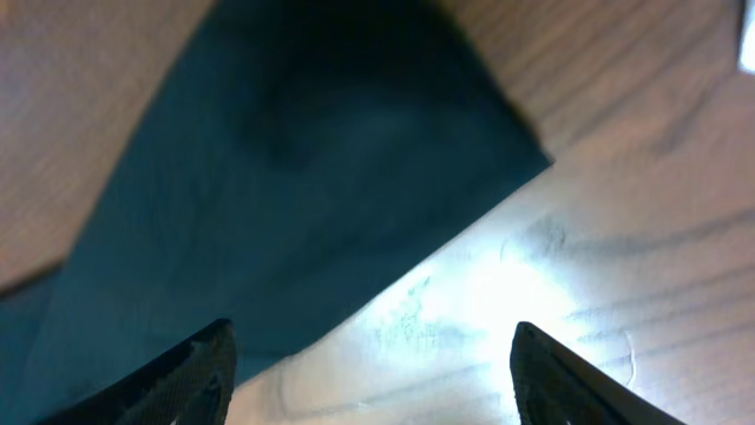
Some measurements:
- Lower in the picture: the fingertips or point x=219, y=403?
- Point x=219, y=403 is lower in the picture.
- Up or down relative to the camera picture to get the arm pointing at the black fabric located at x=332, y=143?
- Go up to aim at the black fabric located at x=332, y=143.
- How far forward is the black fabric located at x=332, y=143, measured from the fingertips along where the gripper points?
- About 7.7 centimetres.
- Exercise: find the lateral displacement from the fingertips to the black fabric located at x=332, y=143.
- About 1.7 centimetres to the left, I think.
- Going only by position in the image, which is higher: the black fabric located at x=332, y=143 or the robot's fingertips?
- The black fabric located at x=332, y=143 is higher in the image.
